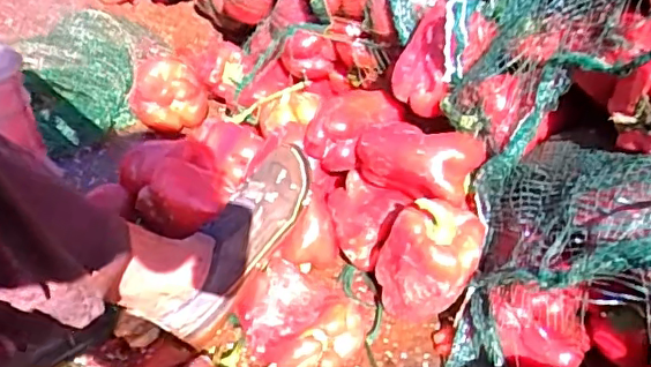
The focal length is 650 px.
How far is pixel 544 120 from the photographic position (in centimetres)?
65.0

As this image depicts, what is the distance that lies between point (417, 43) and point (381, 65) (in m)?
0.131

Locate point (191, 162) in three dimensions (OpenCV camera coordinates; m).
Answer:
(-0.160, -0.025, 0.775)

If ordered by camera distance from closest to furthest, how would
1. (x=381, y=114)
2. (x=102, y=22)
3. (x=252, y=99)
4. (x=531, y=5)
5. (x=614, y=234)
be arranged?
1. (x=614, y=234)
2. (x=531, y=5)
3. (x=381, y=114)
4. (x=252, y=99)
5. (x=102, y=22)

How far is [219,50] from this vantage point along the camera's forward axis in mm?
1022

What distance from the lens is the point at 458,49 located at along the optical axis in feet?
2.173

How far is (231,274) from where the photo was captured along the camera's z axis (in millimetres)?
665

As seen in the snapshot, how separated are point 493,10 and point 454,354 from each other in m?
0.342

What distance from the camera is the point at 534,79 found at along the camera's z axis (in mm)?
634

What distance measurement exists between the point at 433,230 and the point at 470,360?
0.418ft

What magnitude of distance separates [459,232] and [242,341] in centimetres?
23.2

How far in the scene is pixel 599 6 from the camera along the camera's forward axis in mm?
589

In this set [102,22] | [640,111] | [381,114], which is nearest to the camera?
[640,111]

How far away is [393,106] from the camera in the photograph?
30.17 inches

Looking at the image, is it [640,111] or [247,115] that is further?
[247,115]

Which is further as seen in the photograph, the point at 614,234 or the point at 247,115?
the point at 247,115

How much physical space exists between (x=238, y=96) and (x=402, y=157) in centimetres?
36.8

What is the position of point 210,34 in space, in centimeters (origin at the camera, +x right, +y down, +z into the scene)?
(-23.3, -30.3, 131.7)

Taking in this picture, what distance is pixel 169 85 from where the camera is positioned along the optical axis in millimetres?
966

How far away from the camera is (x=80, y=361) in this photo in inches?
25.02

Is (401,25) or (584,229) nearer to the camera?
(584,229)

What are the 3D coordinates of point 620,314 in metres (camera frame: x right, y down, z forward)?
(0.261, 0.116, 0.574)

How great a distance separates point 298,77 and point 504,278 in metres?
0.486
